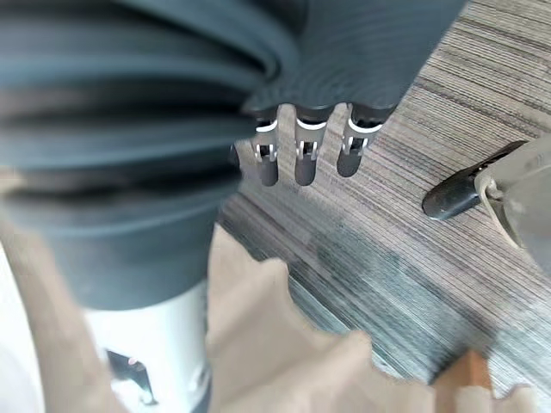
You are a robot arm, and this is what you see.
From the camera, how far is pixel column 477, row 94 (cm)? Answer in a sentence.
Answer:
The camera's distance to pixel column 477, row 94 comes out to 44.8cm.
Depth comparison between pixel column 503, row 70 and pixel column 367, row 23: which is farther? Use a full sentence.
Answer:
When pixel column 503, row 70 and pixel column 367, row 23 are compared by camera distance, the farther is pixel column 503, row 70.
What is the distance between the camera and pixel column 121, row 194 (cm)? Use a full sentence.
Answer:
The distance from the camera to pixel column 121, row 194 is 5.0cm.
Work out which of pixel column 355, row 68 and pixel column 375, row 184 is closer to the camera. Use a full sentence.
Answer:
Measured from the camera, the closer of pixel column 355, row 68 and pixel column 375, row 184 is pixel column 355, row 68.
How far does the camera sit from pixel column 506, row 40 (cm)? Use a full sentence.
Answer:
The image puts pixel column 506, row 40 at a depth of 41.9cm.
